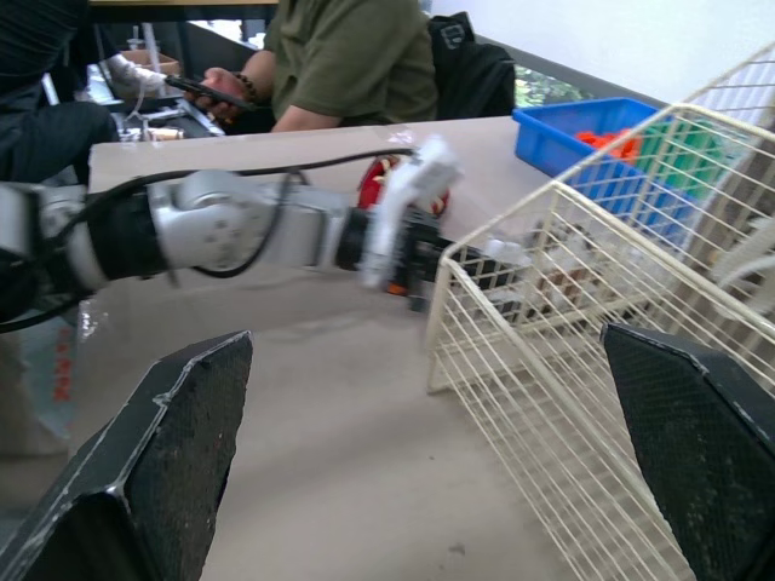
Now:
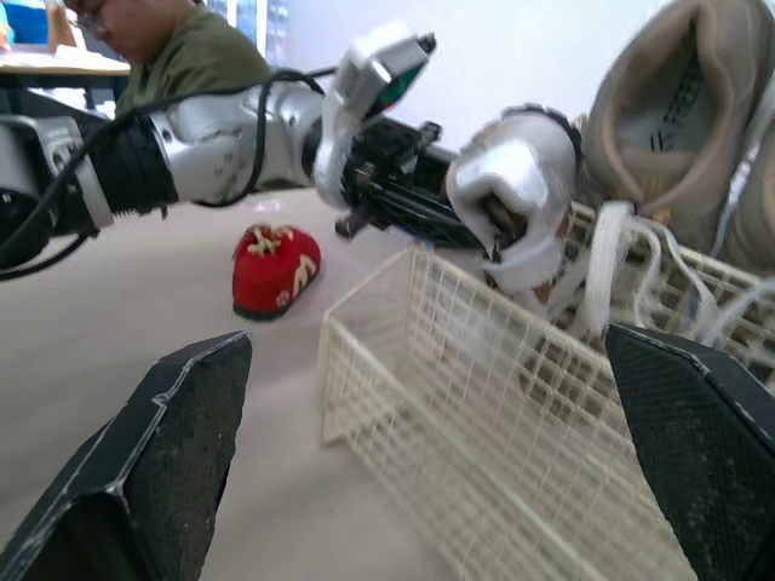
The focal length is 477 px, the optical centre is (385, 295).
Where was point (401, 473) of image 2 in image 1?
[510, 435]
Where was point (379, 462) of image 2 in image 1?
[487, 420]
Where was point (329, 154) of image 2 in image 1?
moved
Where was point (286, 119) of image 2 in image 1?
moved
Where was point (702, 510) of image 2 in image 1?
on the gripper
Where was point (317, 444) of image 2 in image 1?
[424, 390]
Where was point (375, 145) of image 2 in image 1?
moved
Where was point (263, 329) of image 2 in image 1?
hidden
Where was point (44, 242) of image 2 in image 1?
moved
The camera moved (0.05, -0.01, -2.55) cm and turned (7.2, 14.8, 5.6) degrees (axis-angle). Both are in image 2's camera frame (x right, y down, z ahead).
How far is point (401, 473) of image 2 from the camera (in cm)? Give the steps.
Match in image 1: (510, 435)
Lens distortion: small
Without the rotation = (510, 435) rotated by (-7.2, -14.8, -5.6) degrees = (403, 489)
Parallax in y = 489 - 473 = 16 px
Pixels from centre = 489 - 295 = 194 px
Depth = (focal length * move down - pixels from centre * move ahead) / parallax = (477 * (-0.01) - 194 * (-2.55)) / 16 = (-4.77 - (-494.7)) / 16 = 489.93 / 16 = 30.6 cm
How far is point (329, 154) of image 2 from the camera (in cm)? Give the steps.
Match in image 1: it moved, so can't triangulate
Depth by eye ~ 27.9 cm
